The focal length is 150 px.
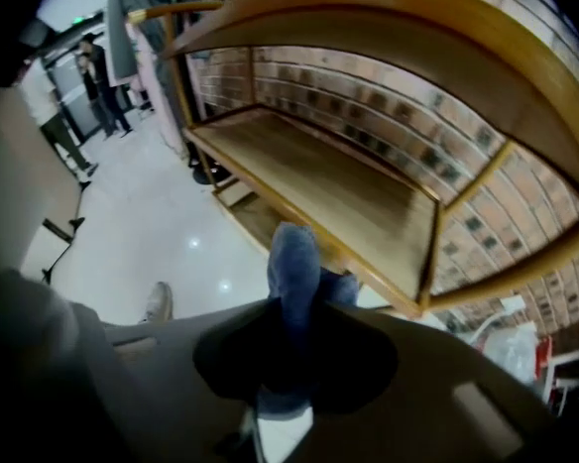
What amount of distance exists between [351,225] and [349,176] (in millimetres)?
129

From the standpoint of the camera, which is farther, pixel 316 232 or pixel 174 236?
pixel 174 236

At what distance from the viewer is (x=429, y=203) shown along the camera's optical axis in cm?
27.3

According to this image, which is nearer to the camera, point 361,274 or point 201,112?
point 361,274

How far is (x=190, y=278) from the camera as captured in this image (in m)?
0.563

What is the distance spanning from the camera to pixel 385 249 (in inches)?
8.04

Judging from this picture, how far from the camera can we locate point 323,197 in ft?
0.829

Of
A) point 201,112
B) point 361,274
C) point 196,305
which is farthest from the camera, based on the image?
point 201,112

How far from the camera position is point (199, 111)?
63.1cm

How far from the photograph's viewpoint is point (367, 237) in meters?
0.214

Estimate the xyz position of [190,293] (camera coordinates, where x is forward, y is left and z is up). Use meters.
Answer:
(0.531, 0.406, -0.256)

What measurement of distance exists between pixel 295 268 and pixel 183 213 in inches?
34.07

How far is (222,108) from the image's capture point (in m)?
0.726

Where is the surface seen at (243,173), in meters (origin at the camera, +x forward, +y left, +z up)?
(0.265, 0.087, 0.109)

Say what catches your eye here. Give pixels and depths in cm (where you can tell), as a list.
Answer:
- wooden shelf (325, 179): 27.9 cm
- blue cloth (295, 258)

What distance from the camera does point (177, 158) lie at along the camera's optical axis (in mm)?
1018

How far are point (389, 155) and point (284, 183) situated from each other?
1.113ft

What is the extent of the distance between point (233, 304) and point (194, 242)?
34.8 cm
